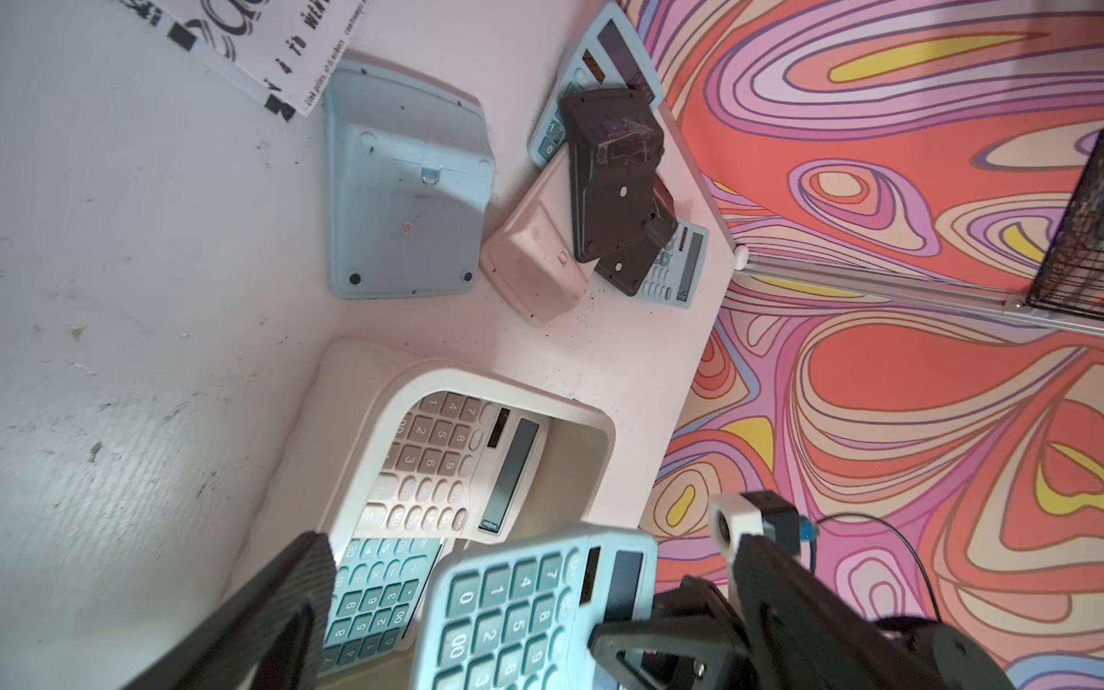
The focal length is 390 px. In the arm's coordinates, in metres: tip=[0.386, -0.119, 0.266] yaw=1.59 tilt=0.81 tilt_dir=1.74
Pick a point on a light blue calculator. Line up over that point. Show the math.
Light blue calculator: at (519, 600)
Where the gripper would land: (285, 321)
Offset right in the image ~ 0.044 m
Offset up in the image ~ -0.120 m
Image right, in the arm's axes = (cos(yaw), sin(yaw)) = (cos(1.59), sin(1.59)) = (-0.019, 1.000)
Image up, in the arm's axes = (-sin(yaw), cos(yaw)) = (-1.000, -0.019)
Move = offset right * image right + offset up * image up = 0.044 * (-0.019, 1.000) + (-0.120) * (-1.000, -0.019) = (0.119, 0.046) m
Target = tip + move = (0.386, -0.119) + (0.119, 0.046) = (0.505, -0.073) m
Distance to move = sqrt(0.119**2 + 0.046**2) = 0.128 m
Already lined up (within 0.02 m)? 0.128 >= 0.02, so no
